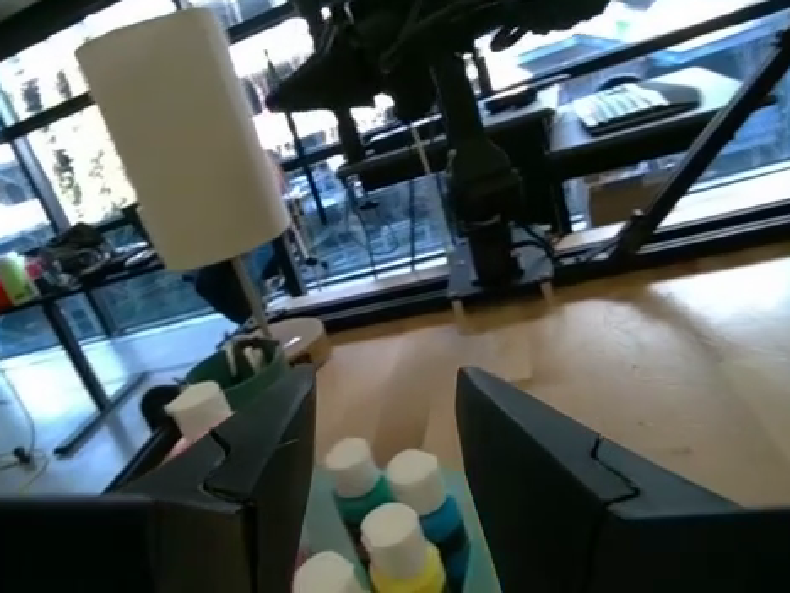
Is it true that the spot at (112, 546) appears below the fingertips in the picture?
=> Yes.
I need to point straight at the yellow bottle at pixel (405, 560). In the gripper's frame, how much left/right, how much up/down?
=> 2.1 centimeters right, then 13.8 centimeters down.
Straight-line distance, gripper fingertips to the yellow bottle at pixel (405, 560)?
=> 16.6 centimeters.
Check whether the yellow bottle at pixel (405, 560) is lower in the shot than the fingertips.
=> Yes.
